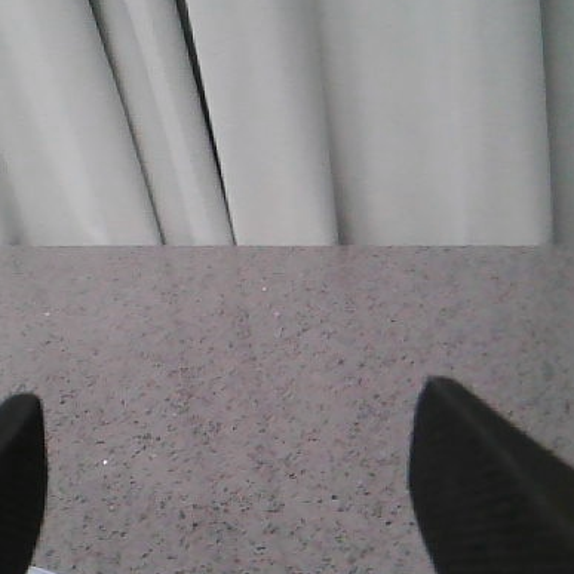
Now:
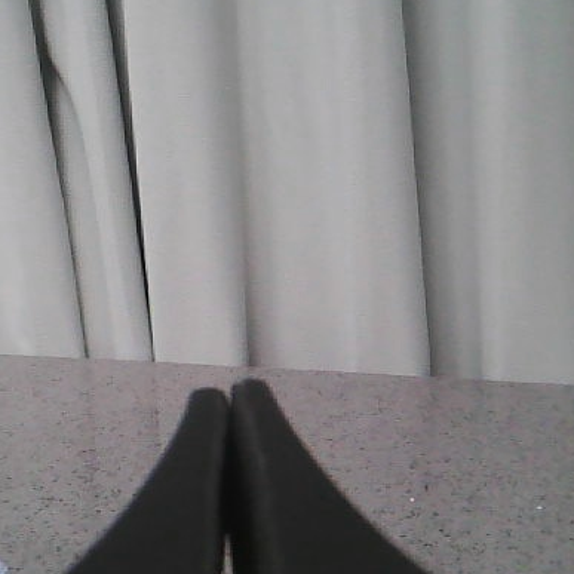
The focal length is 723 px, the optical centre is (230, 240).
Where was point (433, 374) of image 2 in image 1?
[558, 241]
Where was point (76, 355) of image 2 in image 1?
[152, 241]
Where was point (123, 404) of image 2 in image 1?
[209, 306]
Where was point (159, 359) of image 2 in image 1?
[241, 242]
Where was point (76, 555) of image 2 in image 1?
[182, 513]
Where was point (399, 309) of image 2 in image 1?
[518, 173]
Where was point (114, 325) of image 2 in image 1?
[188, 210]
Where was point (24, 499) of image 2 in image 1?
[119, 438]
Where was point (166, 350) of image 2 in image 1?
[247, 231]
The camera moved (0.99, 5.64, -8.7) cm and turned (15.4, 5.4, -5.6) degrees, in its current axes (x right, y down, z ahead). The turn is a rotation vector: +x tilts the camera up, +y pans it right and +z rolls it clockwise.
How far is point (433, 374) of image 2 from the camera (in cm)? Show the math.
Same point in image 1: (558, 241)
Lens distortion: small
With the camera's turn undone = (558, 241) rotated by (-15.4, -5.4, 5.6) degrees = (479, 466)
Disparity in y = 466 - 374 = 92 px
Pixels from centre = 466 - 240 = 226 px
Depth = (focal length × move down - pixels from centre × move ahead) / disparity = (723 × 5.64 - 226 × (-8.7)) / 92 = (4077.72 - (-1966.2)) / 92 = 6043.92 / 92 = 65.7 cm
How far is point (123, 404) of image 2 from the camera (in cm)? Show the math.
Same point in image 1: (209, 306)
Lens distortion: small
With the camera's turn undone = (209, 306) rotated by (-15.4, -5.4, 5.6) degrees = (120, 507)
Disparity in y = 507 - 404 = 103 px
Pixels from centre = 507 - 240 = 267 px
Depth = (focal length × move down - pixels from centre × move ahead) / disparity = (723 × 5.64 - 267 × (-8.7)) / 103 = (4077.72 - (-2322.9)) / 103 = 6400.62 / 103 = 62.1 cm
